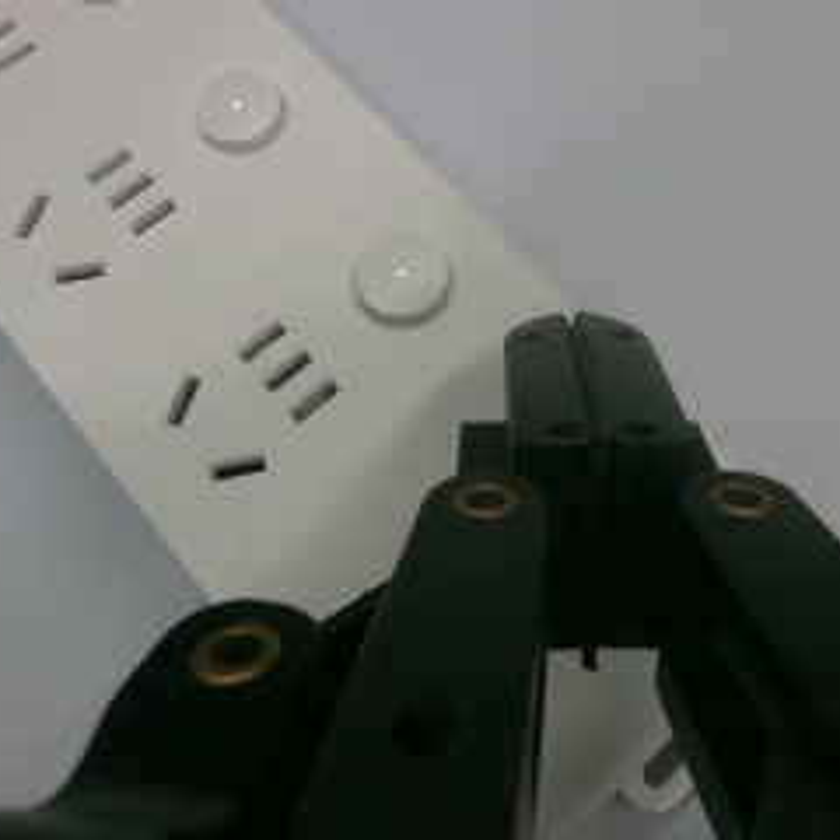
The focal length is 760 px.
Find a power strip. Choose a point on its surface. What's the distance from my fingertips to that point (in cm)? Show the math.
Where the fingertips would meet: at (586, 433), depth ≈ 11.2 cm
Power strip: at (257, 295), depth ≈ 11.8 cm
Ahead = object depth - fingertip depth = 11.8 - 11.2 = 0.6 cm
Right of the fingertips ≈ -5.0 cm
Down from the fingertips ≈ -2.1 cm
Straight-line distance = √(ahead² + right² + down²) = √(0.6² + (-5.0)² + (-2.1)²) = 5.5 cm
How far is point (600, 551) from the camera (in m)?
0.08
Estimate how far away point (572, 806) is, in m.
0.09
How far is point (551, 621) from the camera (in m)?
0.09
